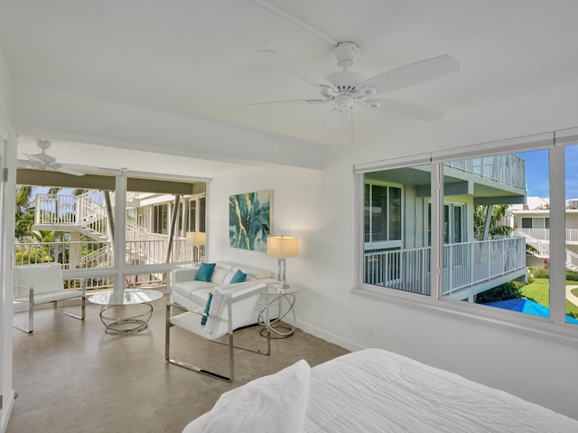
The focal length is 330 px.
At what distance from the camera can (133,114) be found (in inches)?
109

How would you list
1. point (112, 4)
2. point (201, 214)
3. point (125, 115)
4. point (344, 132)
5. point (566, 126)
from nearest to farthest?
point (112, 4) < point (566, 126) < point (125, 115) < point (344, 132) < point (201, 214)

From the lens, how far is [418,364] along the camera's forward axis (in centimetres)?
200

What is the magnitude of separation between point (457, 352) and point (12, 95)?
3999 millimetres

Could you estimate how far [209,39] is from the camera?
1.73m

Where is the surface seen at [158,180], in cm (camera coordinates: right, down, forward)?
(-263, -73, 657)

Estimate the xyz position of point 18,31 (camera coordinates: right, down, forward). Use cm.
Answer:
(-139, -95, 167)

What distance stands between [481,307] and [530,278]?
0.44 m

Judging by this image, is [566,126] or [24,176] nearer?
[566,126]

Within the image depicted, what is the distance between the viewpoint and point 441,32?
1656 mm

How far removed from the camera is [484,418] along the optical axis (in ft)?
4.71

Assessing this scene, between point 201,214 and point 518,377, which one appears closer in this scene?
point 518,377

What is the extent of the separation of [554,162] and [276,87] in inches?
84.3

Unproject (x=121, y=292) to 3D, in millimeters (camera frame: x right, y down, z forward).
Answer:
(-2435, 1103, 4730)

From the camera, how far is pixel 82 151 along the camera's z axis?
4371 millimetres

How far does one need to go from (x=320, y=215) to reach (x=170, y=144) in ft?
6.69

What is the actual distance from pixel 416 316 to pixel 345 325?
3.08ft

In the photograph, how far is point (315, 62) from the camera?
6.41 ft

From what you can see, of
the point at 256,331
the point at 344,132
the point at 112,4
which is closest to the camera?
the point at 112,4

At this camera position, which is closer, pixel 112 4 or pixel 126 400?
pixel 112 4

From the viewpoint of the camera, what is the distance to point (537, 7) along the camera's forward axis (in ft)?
4.80

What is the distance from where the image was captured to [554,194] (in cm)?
244

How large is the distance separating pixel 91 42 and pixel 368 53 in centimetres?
153
